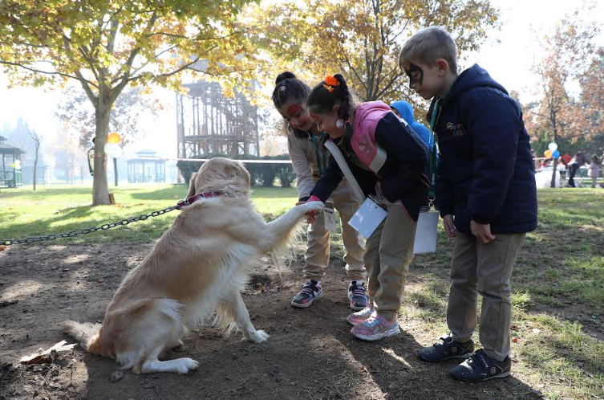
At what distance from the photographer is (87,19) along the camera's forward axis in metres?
7.45

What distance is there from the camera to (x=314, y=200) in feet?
10.4

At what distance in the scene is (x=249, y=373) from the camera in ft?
8.43

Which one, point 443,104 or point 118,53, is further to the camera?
point 118,53

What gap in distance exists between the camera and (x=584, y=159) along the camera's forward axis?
21.2m

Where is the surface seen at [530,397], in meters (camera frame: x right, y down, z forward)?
(1.29, 1.11, 2.16)

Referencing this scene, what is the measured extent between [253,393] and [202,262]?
976 millimetres

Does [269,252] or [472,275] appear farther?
[269,252]

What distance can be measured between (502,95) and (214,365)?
2565 mm

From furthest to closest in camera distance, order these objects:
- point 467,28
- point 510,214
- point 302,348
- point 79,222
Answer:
point 467,28 > point 79,222 > point 302,348 > point 510,214

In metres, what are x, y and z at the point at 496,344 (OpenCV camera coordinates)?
(1.19, 0.88, 2.33)

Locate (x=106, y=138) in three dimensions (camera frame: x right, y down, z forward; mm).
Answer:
(-6617, -2075, 12945)

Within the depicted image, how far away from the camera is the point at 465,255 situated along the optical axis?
2541mm

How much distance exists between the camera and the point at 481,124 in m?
2.14

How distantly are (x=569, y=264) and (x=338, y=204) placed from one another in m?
3.04

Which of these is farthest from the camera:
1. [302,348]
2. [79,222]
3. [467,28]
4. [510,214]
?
[467,28]

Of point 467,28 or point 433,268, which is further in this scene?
point 467,28

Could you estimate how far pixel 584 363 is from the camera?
8.16ft

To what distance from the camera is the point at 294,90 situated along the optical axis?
3330mm

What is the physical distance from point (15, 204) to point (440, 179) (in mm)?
16636

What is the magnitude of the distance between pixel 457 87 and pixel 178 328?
247 centimetres

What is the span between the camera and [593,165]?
20844mm

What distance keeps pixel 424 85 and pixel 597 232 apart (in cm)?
550
